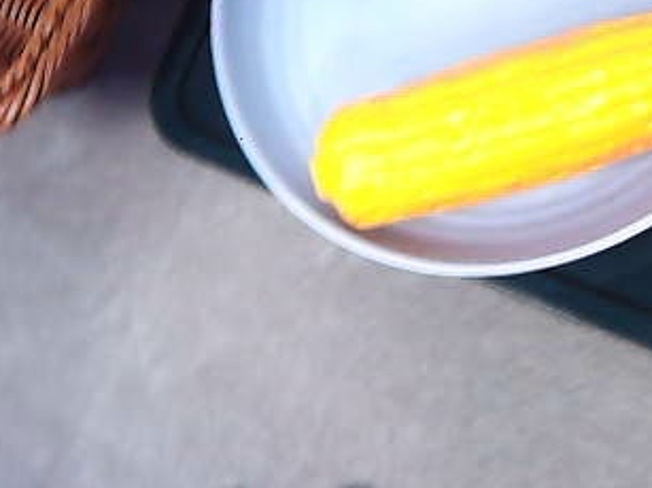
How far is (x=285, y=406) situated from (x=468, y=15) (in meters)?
0.156

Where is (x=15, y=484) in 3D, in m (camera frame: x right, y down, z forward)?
(-0.125, 0.097, 0.379)

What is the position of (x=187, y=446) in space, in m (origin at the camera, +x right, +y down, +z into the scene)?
(-0.052, 0.077, 0.356)

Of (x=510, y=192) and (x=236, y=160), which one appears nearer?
(x=510, y=192)

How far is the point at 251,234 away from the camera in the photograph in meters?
0.366

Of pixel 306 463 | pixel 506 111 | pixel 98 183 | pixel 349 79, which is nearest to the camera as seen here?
pixel 506 111

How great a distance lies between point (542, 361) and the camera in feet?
1.056

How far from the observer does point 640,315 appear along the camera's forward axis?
310 millimetres

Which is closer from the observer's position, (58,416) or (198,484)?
(198,484)

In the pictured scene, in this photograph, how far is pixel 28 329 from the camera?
15.39 inches

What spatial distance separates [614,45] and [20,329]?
9.97 inches

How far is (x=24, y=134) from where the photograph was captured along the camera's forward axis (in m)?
0.412

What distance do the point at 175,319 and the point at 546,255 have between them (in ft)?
0.477

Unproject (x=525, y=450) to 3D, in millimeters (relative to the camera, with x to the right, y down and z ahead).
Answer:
(66, 69, 317)

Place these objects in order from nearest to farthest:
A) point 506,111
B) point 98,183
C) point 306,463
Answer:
point 506,111 → point 306,463 → point 98,183

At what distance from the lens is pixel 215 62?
1.158ft

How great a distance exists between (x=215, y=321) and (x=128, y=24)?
134mm

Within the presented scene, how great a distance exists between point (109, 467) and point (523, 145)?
0.649ft

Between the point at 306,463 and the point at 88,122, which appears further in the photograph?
the point at 88,122

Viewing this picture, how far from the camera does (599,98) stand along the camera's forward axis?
11.65 inches

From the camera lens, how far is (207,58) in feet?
1.261

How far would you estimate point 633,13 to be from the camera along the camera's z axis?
0.331 metres

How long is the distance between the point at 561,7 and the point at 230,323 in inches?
6.46
